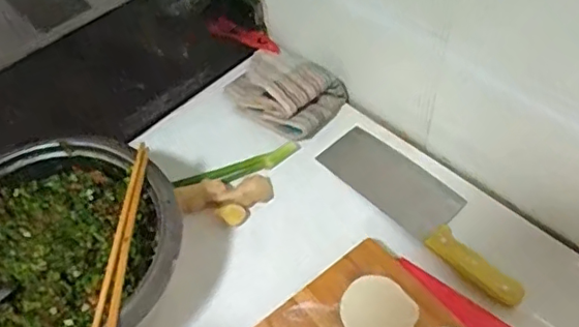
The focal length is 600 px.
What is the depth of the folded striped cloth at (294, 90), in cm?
80.2
